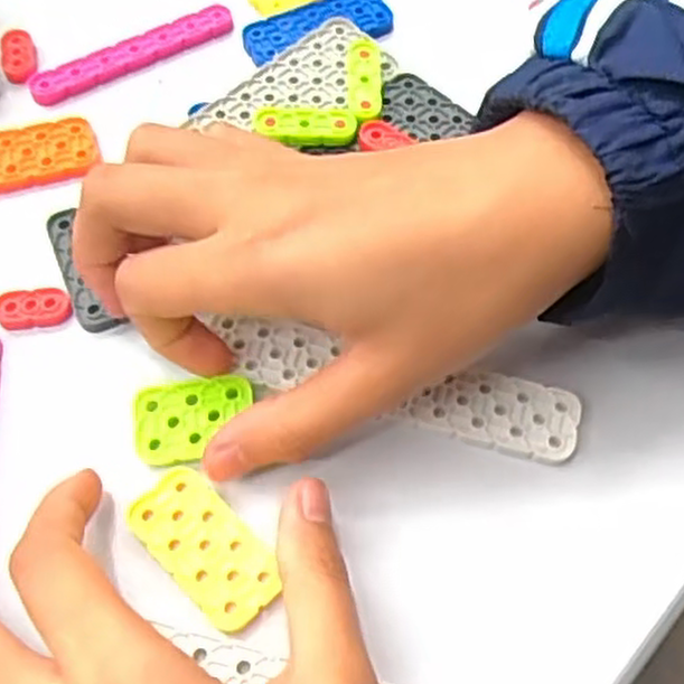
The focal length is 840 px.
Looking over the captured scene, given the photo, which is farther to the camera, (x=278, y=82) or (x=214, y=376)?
(x=278, y=82)

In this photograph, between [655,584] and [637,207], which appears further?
[655,584]

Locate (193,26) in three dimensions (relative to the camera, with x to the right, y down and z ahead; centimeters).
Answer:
(-6.1, -12.9, 35.4)

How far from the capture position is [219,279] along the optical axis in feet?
0.731

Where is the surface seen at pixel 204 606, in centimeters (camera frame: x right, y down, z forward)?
(-3.9, 7.5, 23.8)

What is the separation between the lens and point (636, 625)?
24.6 cm

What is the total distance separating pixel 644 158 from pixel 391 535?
0.130 m

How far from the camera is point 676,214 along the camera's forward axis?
0.747ft

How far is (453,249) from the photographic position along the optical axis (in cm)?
21.8

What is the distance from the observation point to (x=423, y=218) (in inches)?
8.62

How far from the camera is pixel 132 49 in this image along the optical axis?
1.141 feet

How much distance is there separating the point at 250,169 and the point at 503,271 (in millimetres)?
76

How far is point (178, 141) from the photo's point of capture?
0.819 feet

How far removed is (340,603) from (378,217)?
101 millimetres

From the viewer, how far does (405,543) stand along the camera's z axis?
255 mm

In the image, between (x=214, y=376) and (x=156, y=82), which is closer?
(x=214, y=376)

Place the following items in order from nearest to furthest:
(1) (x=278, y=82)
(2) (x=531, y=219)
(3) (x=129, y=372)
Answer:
(2) (x=531, y=219) < (3) (x=129, y=372) < (1) (x=278, y=82)

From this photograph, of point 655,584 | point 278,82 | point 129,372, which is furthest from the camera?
point 278,82

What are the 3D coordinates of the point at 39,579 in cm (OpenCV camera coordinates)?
(-7.3, 5.7, 20.3)

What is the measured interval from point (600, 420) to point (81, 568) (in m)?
0.165

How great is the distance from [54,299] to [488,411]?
0.493 ft

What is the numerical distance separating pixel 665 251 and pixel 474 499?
95 mm

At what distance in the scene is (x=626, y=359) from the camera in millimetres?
284
